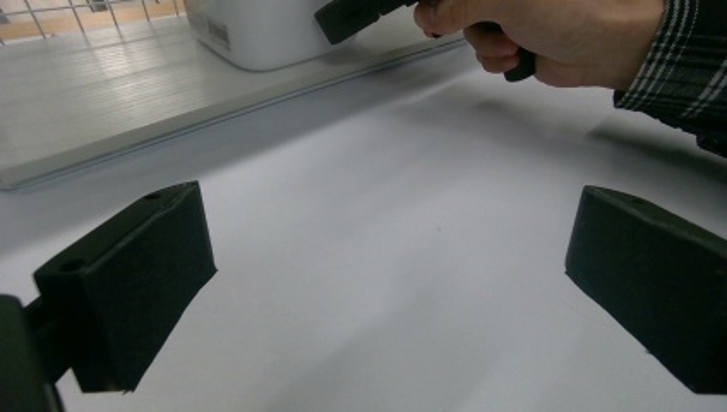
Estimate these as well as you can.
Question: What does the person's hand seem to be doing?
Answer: Holding a black tool or handle

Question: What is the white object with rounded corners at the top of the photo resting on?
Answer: A pale board with a wood-like grain

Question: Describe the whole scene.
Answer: Two black gripper jaws stand open on either side of the view, over a mostly empty white surface. At the top, a hand with a dark plaid sleeve holds a black object near a white object with rounded corners. That white object sits on a pale board with a wood-like grain, and part of a wire grid shows in the top left corner.

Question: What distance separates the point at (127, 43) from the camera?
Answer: From where the picture was taken, the point at (127, 43) is about 0.296 m away.

